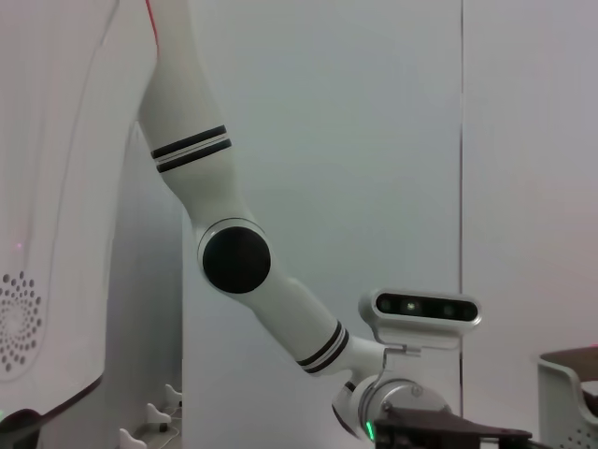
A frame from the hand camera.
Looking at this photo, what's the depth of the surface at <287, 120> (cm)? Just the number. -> 77.5
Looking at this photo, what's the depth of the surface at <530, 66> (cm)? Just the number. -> 74.9
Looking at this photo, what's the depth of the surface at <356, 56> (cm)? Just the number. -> 76.6
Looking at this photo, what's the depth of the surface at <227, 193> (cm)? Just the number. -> 50.7
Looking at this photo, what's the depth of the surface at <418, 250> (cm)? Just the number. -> 76.7
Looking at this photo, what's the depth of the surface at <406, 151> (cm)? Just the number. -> 76.4
